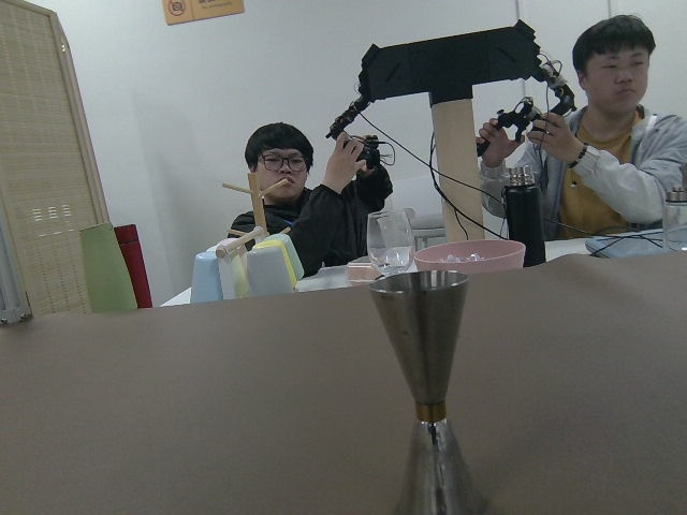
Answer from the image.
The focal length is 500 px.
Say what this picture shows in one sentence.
Two people handle black mechanical devices with cables behind a table, with a metal double-ended measuring cup standing in the foreground.
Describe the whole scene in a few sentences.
A shiny metal object with two cone-shaped ends stands on a brown surface in the foreground. Behind it are a pink bowl, a clear glass, a dark bottle and a small wooden rack with pastel-coloured items around it. Two people sit at the back, holding black devices beside a tall stand with a black crossbar, against a white wall.
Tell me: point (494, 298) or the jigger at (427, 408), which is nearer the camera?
the jigger at (427, 408)
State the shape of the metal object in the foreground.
Hourglass-shaped
